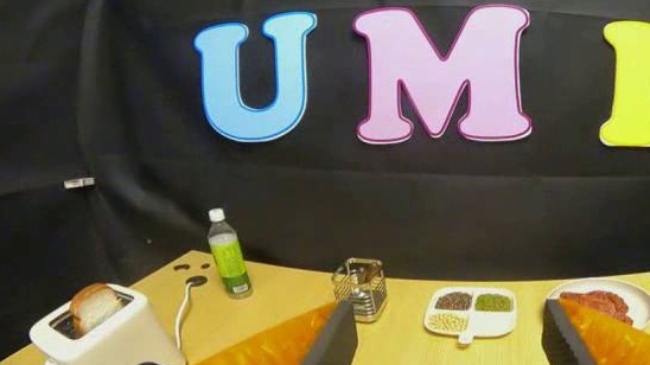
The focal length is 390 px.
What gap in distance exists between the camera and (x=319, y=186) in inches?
34.37

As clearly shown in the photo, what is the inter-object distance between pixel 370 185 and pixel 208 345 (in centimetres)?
50.2

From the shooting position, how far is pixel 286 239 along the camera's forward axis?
0.947m

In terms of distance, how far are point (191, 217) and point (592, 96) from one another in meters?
1.059

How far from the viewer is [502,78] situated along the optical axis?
2.186 feet

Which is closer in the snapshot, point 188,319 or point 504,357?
point 504,357

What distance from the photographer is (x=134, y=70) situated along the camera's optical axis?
3.355 feet

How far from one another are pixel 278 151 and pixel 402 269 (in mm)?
414

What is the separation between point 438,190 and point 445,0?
45.0cm

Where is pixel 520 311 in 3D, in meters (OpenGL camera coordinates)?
(0.320, -0.270, -0.586)

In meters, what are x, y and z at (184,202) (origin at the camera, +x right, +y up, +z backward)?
(-0.404, -0.068, -1.052)

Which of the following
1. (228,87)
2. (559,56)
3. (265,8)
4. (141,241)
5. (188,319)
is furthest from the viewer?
(141,241)

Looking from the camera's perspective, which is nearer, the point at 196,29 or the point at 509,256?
the point at 509,256

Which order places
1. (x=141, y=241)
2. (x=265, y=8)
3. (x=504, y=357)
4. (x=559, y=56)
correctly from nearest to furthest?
1. (x=504, y=357)
2. (x=559, y=56)
3. (x=265, y=8)
4. (x=141, y=241)

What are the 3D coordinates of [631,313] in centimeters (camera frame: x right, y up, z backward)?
(46.3, -26.6, -45.0)

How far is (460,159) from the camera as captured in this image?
2.427ft

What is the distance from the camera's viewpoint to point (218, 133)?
0.947 m

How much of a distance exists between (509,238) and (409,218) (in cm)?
21.9

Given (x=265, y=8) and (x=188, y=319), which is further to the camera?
(x=265, y=8)

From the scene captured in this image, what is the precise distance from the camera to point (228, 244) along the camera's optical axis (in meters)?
0.773

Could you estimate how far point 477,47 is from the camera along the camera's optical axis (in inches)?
26.34

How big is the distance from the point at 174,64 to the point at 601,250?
1173mm

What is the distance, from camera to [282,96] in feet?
2.792
